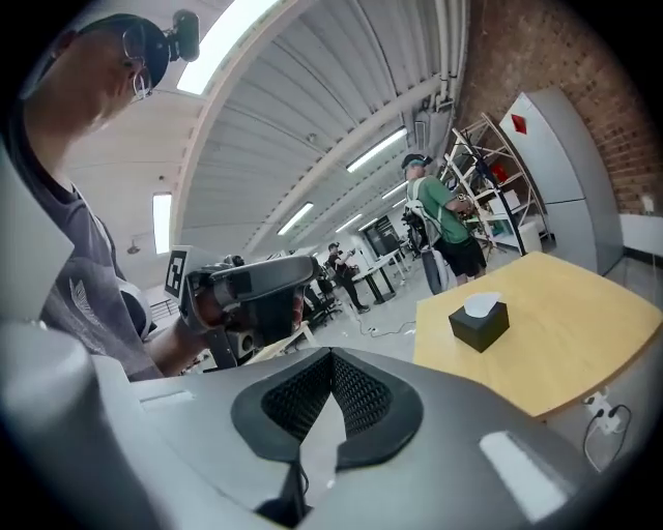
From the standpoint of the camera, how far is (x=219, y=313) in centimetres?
14.0

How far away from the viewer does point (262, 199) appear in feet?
8.57

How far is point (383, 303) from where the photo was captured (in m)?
3.11

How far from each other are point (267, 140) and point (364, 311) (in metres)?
3.44

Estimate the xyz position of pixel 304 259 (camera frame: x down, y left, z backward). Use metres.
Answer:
(-0.008, 0.025, -0.138)

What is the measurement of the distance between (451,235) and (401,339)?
4.155 feet

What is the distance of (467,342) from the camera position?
0.30 m

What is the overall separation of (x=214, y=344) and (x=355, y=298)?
3.27 meters

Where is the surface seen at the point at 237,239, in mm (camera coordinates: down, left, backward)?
(-697, 2263, -3411)

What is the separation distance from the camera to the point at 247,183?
80.38 inches

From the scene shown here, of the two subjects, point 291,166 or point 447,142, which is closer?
point 291,166

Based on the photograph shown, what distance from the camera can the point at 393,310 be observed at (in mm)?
2592

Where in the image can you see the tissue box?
(478,323)

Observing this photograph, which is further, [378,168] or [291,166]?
[378,168]

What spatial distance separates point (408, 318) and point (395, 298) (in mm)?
1040

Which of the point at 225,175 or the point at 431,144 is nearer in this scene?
the point at 225,175

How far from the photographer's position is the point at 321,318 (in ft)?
14.02

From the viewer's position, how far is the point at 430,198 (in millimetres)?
1017
